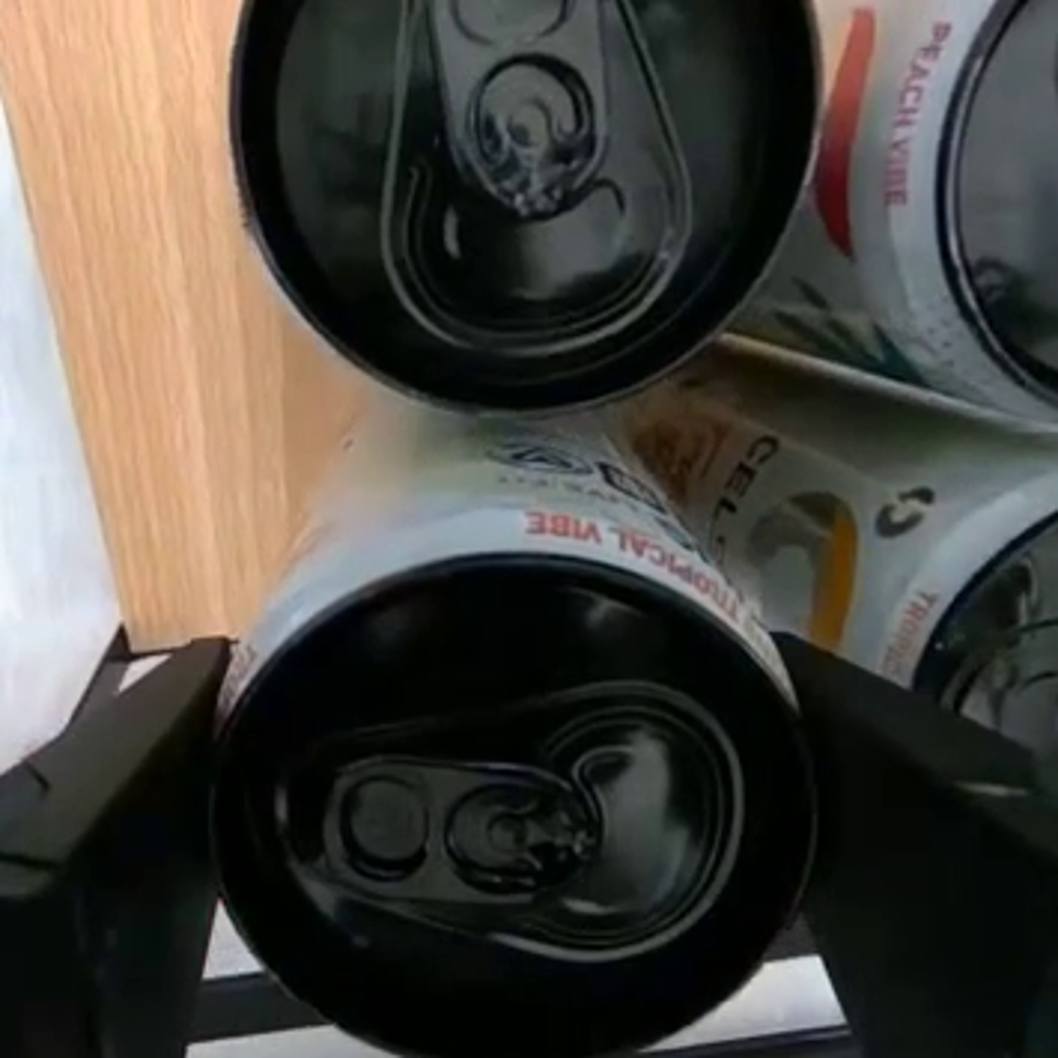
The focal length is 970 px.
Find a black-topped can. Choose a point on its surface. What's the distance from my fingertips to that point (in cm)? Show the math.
Where the fingertips would meet: at (497, 700), depth: about 10.9 cm
Black-topped can: at (520, 162), depth: about 9.0 cm
Ahead = object depth - fingertip depth = 9.0 - 10.9 = -1.9 cm
Right of the fingertips: about 0.0 cm
Down from the fingertips: about -5.3 cm
Distance = sqrt(ahead^2 + right^2 + down^2) = sqrt((-1.9)^2 + 0.0^2 + (-5.3)^2) = 5.6 cm
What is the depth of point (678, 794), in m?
0.09
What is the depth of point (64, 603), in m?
0.31
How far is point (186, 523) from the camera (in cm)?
25.9
